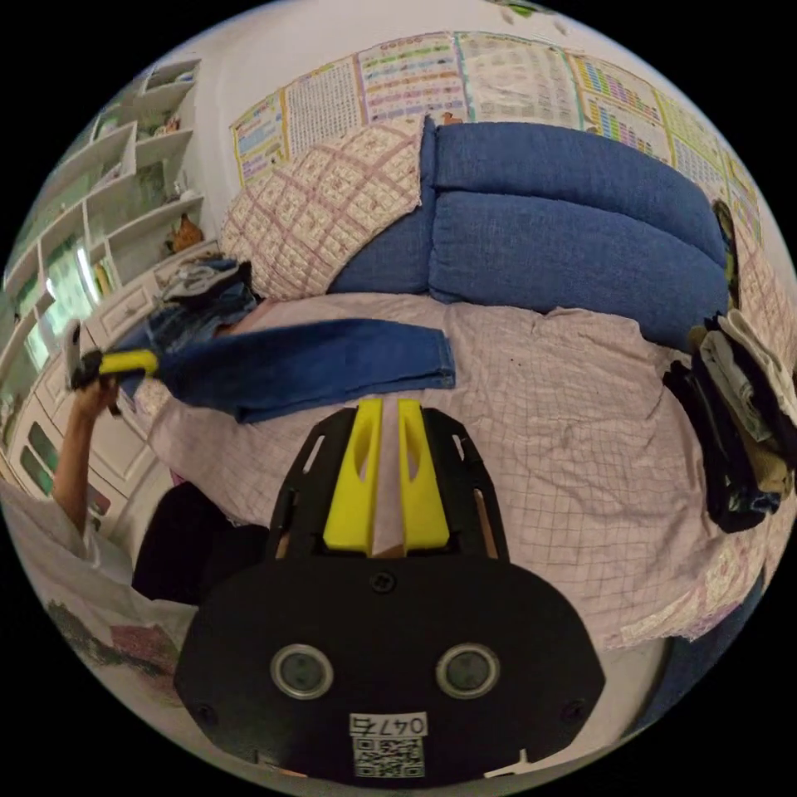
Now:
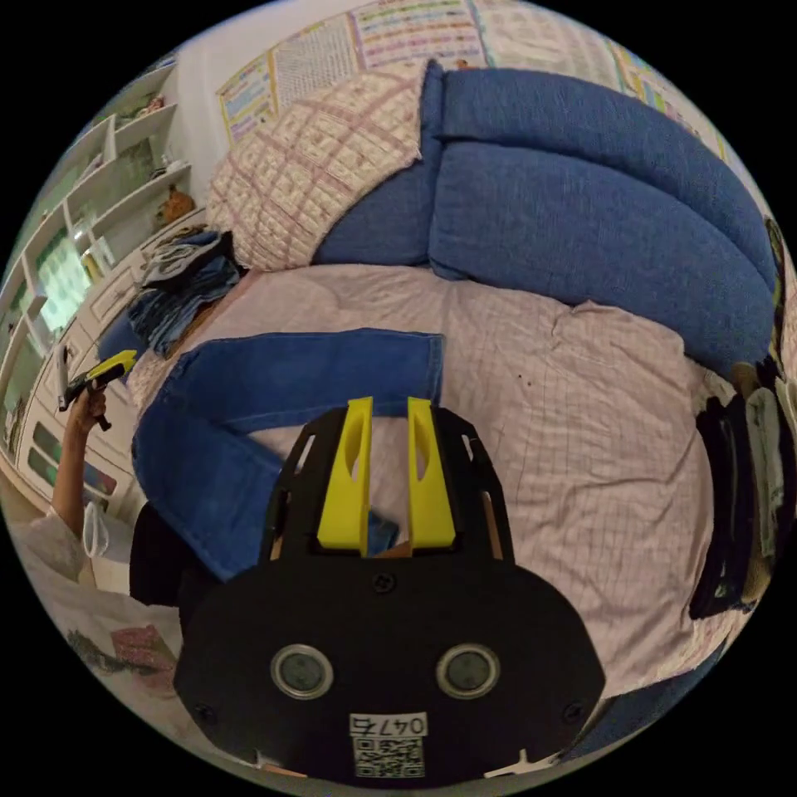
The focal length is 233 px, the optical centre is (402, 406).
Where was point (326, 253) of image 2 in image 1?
[341, 283]
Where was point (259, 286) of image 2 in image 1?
[277, 311]
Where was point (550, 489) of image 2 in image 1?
[550, 426]
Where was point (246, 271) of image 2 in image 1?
[262, 299]
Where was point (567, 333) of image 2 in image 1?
[543, 331]
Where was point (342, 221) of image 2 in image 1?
[357, 256]
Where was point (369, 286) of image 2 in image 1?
[381, 309]
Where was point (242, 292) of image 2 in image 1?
[260, 316]
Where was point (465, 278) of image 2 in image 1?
[459, 300]
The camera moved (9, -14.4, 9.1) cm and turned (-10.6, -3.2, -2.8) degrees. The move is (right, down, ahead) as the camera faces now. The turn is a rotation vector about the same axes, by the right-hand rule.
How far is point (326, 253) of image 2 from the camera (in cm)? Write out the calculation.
Same point in image 1: (341, 283)
Lens distortion: too large to triangulate
Depth ≈ 70.5 cm
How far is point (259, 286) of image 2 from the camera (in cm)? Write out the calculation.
Same point in image 1: (277, 311)
Lens distortion: too large to triangulate
Depth ≈ 81.6 cm
